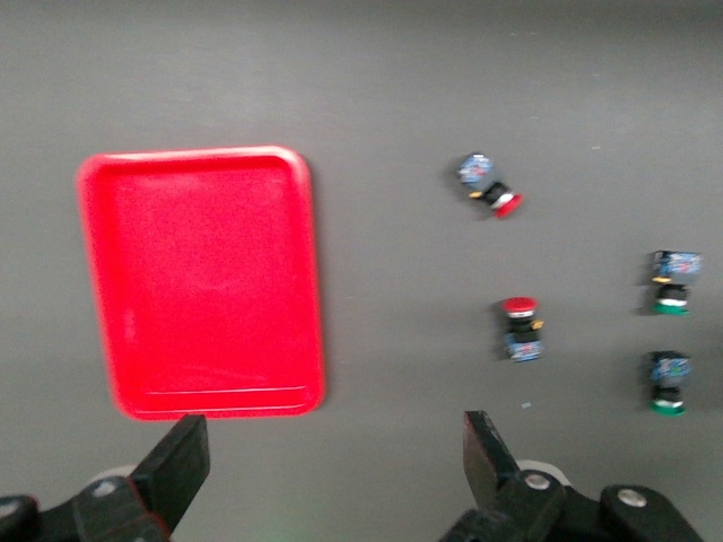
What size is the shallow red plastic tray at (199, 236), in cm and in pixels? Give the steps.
Real size ≈ 33.2 cm
Opposite edges: (191, 150), (210, 416)
Size in pixels = √((210 − 191)² + (416 − 150)²) = 267 px
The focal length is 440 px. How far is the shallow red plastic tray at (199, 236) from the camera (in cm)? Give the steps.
Distance = focal length × real size / size in pixels = 440 × 33.2 / 267 = 54.7 cm
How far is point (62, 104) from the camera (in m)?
0.506
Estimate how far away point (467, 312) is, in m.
0.552
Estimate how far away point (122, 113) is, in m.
0.507
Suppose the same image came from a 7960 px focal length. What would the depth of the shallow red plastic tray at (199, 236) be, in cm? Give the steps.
Distance = focal length × real size / size in pixels = 7960 × 33.2 / 267 = 989.8 cm
